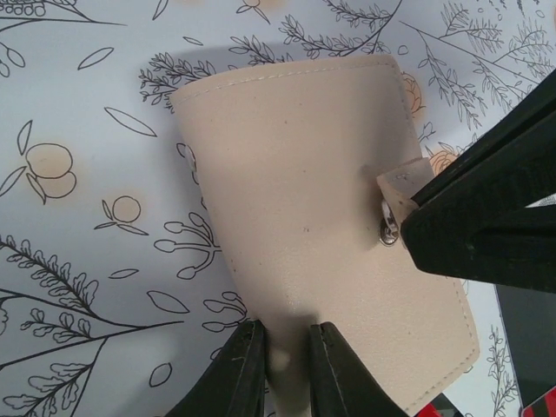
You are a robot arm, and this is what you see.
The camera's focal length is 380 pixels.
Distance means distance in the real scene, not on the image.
Prompt: How far is the spot at (255, 334) away from the spot at (283, 313)?
Response: A string stretched from the spot at (255, 334) to the spot at (283, 313) would measure 0.3 inches.

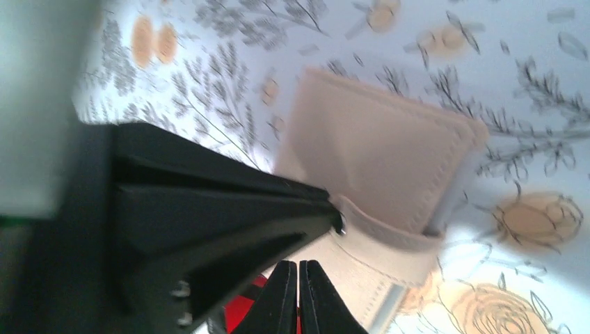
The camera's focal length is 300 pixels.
Prompt: How far is the spot at (367, 206) away from the spot at (468, 303)?
Response: A string stretched from the spot at (367, 206) to the spot at (468, 303) would measure 2.0 inches.

